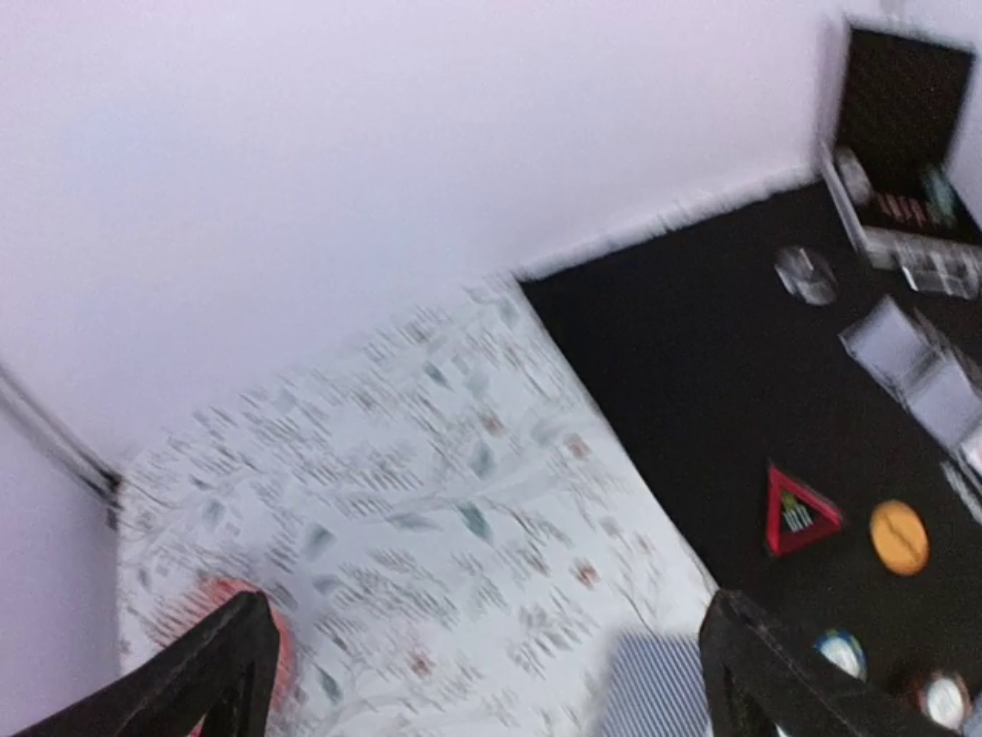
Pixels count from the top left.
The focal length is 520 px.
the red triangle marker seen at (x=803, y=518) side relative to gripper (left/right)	Right
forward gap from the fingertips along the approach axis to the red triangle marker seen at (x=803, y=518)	7.0 inches
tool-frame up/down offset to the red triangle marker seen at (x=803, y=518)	Down by 6.0 inches
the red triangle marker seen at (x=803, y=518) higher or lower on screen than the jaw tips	Higher
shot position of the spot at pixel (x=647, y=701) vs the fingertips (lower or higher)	Lower
